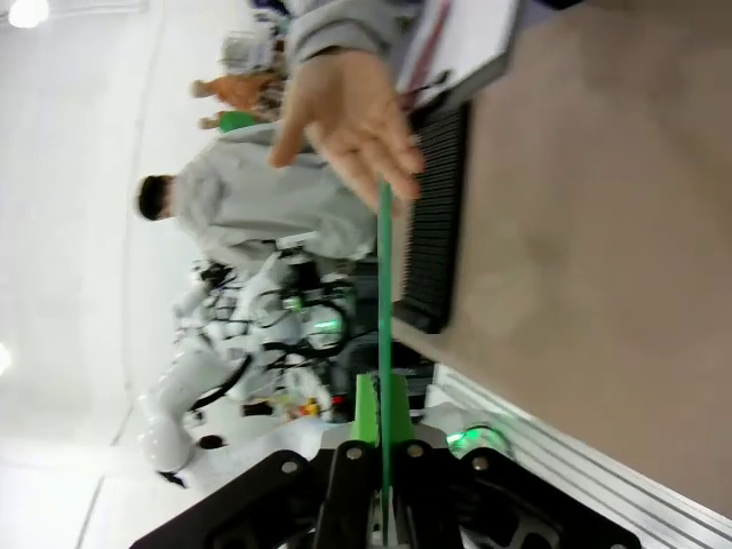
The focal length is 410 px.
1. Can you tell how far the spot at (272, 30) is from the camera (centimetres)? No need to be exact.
426
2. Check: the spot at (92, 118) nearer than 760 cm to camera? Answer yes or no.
Yes.
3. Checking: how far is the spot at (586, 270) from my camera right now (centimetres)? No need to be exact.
47
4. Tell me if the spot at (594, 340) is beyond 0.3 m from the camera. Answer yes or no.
Yes.
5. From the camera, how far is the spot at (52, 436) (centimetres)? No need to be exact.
331
